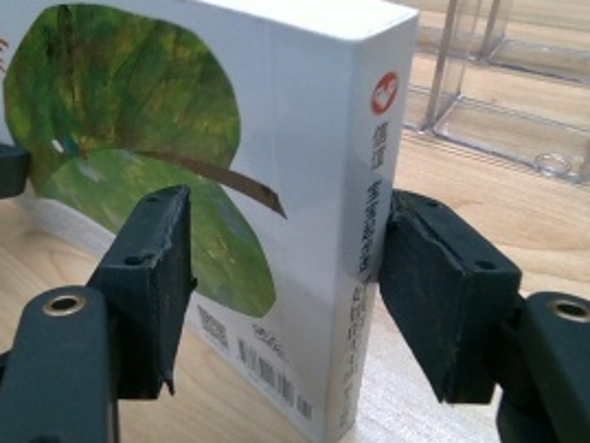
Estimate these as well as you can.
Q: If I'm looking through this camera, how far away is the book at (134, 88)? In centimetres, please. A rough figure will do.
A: Depth: 10 cm.
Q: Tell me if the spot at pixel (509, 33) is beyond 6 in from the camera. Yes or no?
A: Yes
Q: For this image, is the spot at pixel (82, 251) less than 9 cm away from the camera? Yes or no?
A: No
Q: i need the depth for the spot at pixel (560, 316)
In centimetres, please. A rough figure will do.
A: Somewhere near 7 cm.
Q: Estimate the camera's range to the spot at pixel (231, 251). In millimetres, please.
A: I'd say 114 mm.
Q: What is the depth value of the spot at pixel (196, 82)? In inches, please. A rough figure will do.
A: 3 in, roughly.
